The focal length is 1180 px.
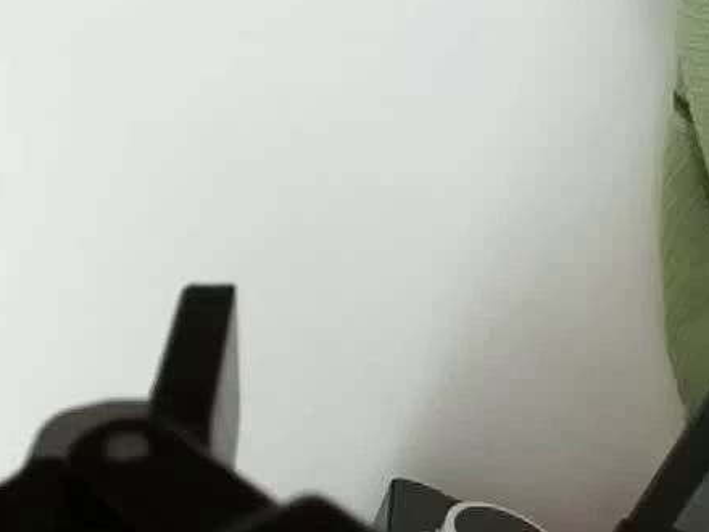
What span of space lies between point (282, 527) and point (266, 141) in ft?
1.00

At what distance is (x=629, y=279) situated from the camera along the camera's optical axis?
1.307 feet

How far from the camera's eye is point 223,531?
0.10 metres

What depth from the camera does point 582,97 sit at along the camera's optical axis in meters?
0.38

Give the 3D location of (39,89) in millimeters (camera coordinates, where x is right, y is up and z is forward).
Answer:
(-106, 59, 392)

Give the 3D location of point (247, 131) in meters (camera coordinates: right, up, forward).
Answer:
(-0.036, 0.045, 0.392)

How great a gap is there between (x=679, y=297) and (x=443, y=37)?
115mm

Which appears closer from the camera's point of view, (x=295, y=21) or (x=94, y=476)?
(x=94, y=476)

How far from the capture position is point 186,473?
112mm

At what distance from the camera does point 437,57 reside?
1.257 feet

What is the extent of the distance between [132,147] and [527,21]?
13.7 centimetres

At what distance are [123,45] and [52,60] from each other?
25mm

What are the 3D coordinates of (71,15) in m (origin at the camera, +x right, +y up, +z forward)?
(-0.094, 0.083, 0.385)

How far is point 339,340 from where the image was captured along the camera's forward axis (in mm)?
408

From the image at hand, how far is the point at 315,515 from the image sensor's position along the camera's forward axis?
97 mm

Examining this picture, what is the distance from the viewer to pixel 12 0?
1.261ft

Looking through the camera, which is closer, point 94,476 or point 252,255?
point 94,476

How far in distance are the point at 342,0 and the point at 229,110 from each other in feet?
0.17

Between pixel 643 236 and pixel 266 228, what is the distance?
126mm

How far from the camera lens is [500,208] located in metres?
0.40
